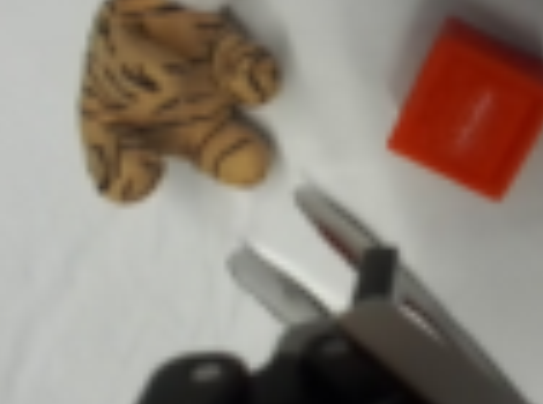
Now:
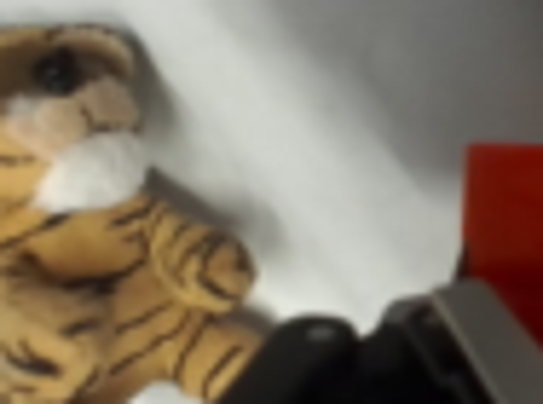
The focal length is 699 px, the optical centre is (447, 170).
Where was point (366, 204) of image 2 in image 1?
[362, 73]
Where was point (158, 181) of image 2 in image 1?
[228, 14]
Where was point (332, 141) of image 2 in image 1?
[352, 22]
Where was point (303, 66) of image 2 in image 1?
out of view
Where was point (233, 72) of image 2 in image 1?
out of view
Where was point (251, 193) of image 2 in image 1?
[286, 41]
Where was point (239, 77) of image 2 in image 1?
out of view
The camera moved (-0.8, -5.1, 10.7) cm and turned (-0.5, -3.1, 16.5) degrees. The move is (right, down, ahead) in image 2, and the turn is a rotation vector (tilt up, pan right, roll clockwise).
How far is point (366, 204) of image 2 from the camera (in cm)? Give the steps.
In image 1: (362, 73)
Lens distortion: small
Without the rotation = (362, 73) rotated by (0.5, 3.1, -16.5) degrees = (375, 90)
Shift in y = 90 - 204 = -114 px
Pixels from centre = 90 - 170 = -80 px
Depth = (focal length * move down - pixels from centre * move ahead) / shift = (699 * (-5.1) - (-80) * 10.7) / (-114) = (-3564.9 - (-856)) / (-114) = -2708.9 / (-114) = 23.8 cm
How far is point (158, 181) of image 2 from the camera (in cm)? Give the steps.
In image 1: (228, 14)
Lens distortion: small
Without the rotation = (228, 14) rotated by (0.5, 3.1, -16.5) degrees = (233, 73)
Shift in y = 73 - 181 = -108 px
Pixels from centre = 73 - 170 = -97 px
Depth = (focal length * move down - pixels from centre * move ahead) / shift = (699 * (-5.1) - (-97) * 10.7) / (-108) = (-3564.9 - (-1037.9)) / (-108) = -2527 / (-108) = 23.4 cm
